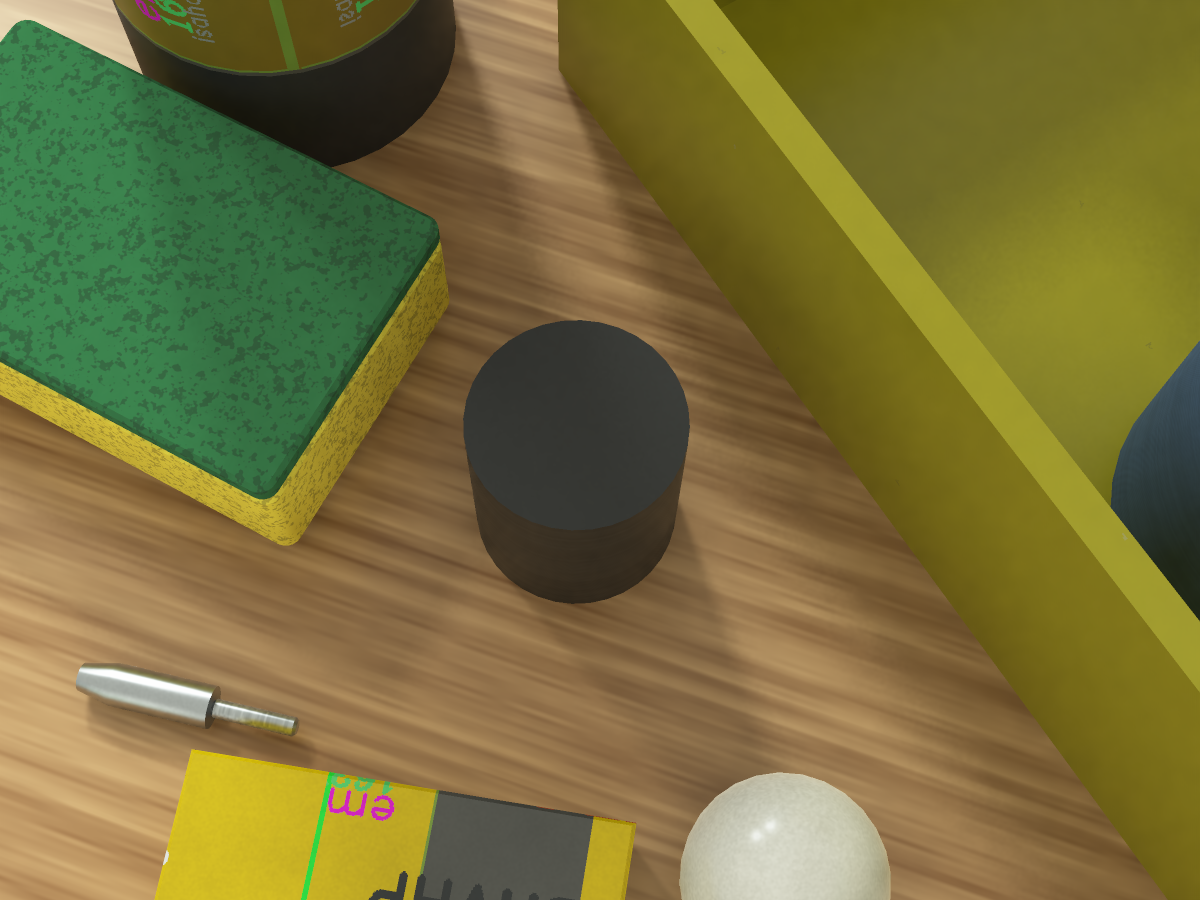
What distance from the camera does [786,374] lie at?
38.6 centimetres

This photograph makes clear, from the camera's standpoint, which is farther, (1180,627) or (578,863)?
(578,863)

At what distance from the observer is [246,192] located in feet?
1.19

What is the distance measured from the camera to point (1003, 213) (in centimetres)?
40.0

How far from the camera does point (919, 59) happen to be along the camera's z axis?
1.362 ft

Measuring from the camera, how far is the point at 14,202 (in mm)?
360

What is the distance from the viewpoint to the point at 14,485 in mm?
376

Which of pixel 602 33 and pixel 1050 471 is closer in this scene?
pixel 1050 471

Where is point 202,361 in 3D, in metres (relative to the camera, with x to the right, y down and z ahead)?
(-0.080, -0.018, 0.347)

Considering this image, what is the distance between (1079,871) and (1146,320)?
0.12m

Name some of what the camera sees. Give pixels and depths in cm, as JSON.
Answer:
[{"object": "cylinder", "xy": [576, 459], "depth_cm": 32.7}]

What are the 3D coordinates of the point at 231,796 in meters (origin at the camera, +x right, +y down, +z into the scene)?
(-0.069, 0.065, 0.325)

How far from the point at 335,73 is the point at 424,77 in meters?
0.03

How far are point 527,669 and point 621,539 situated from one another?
45mm

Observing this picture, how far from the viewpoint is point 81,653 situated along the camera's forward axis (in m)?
0.36

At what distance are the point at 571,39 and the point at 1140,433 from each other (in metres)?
0.15

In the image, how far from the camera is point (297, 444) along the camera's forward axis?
1.122 ft

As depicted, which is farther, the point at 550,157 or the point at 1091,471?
the point at 550,157
